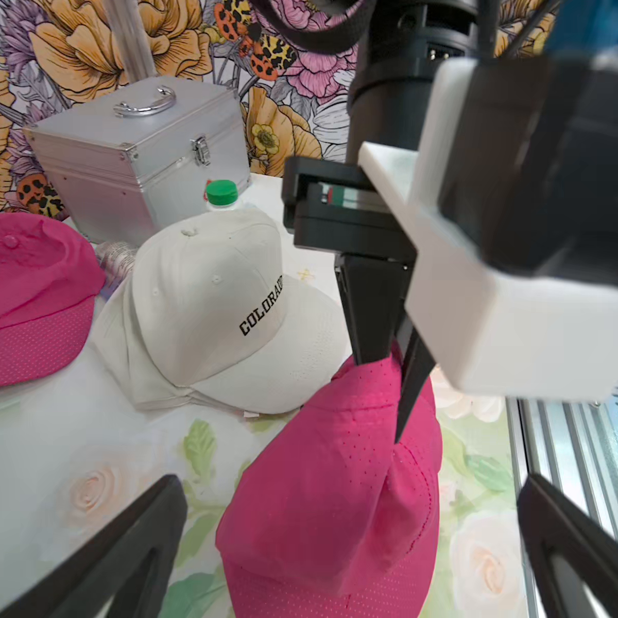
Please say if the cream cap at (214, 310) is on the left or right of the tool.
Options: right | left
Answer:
left
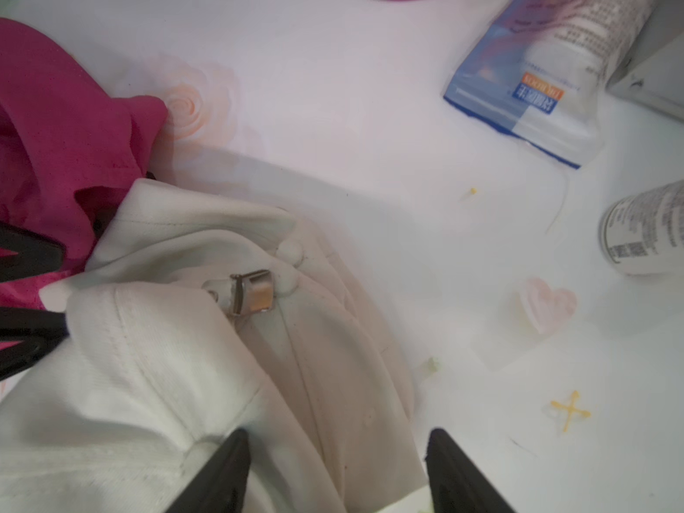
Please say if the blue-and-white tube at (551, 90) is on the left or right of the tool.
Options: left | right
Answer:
right
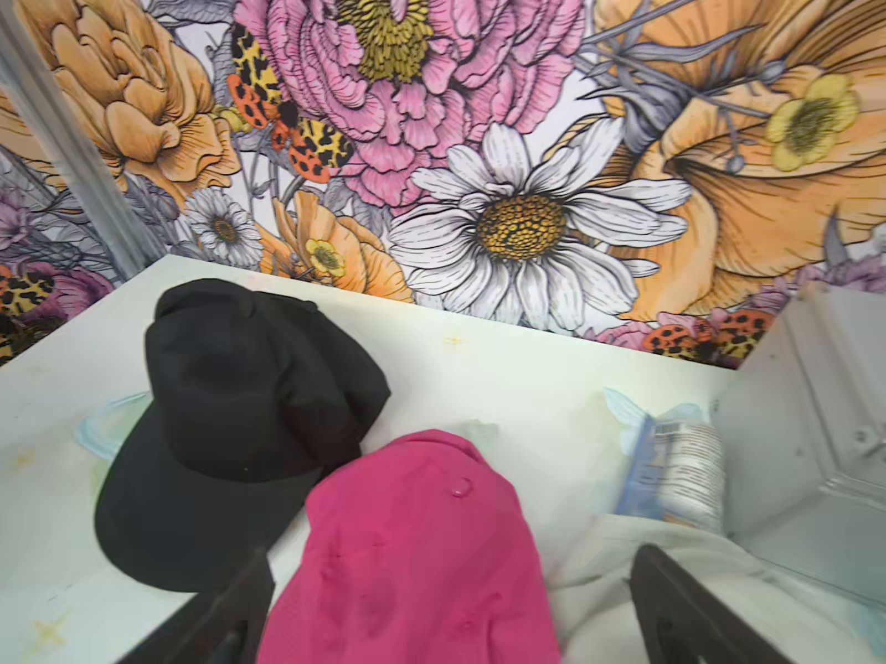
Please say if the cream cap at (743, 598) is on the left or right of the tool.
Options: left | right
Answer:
right
